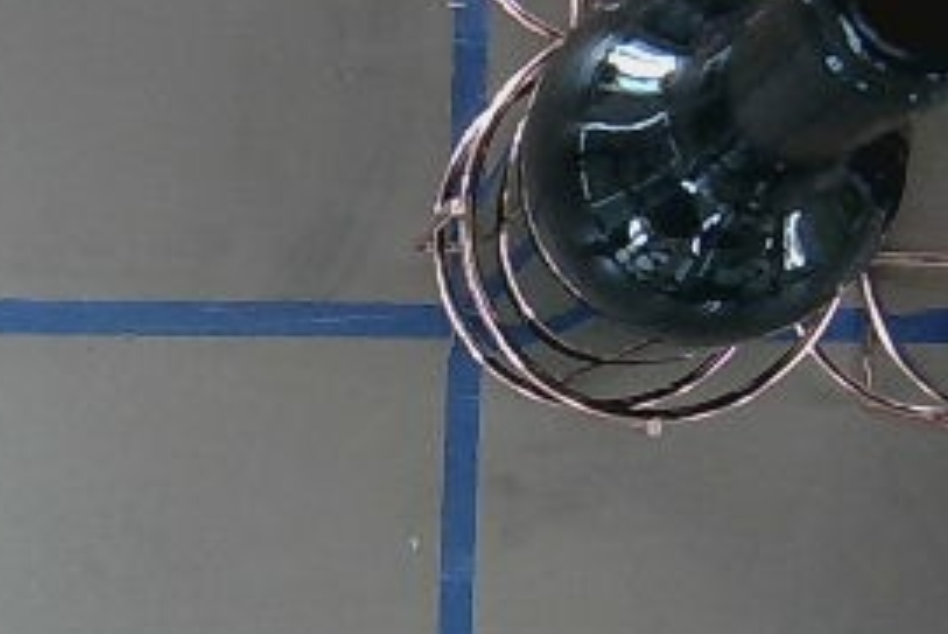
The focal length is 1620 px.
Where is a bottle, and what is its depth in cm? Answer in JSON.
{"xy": [715, 124], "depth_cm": 26.8}
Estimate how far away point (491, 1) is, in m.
0.45
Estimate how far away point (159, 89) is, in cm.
45.2
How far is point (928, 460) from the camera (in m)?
0.47
